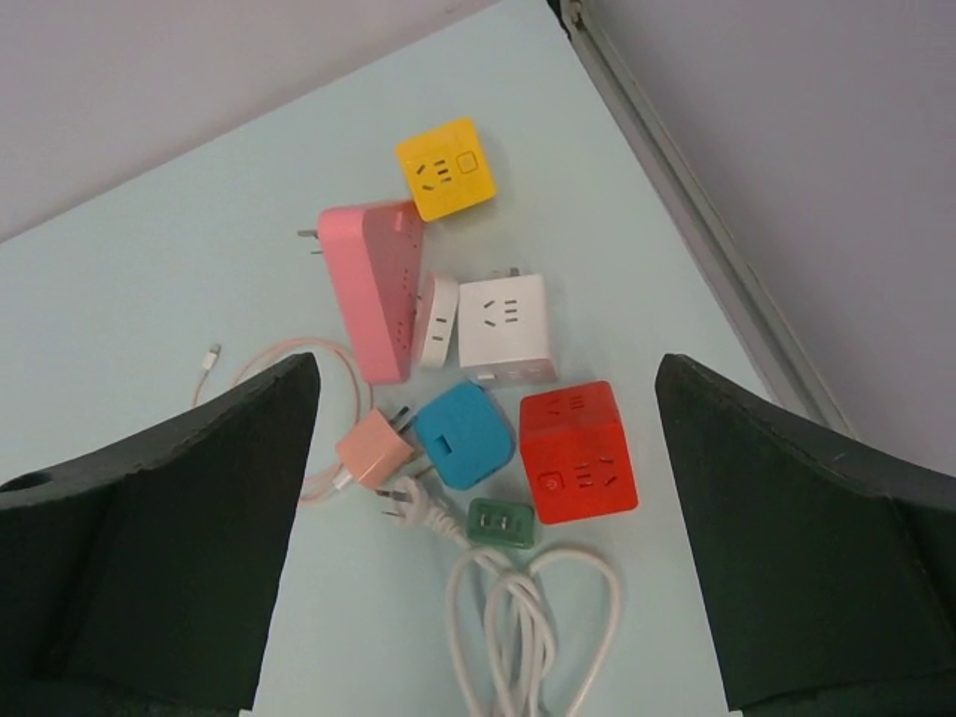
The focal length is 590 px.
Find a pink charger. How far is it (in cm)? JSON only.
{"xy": [369, 242], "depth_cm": 36.7}
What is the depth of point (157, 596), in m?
0.082
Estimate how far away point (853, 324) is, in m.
0.337
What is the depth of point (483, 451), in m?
0.395
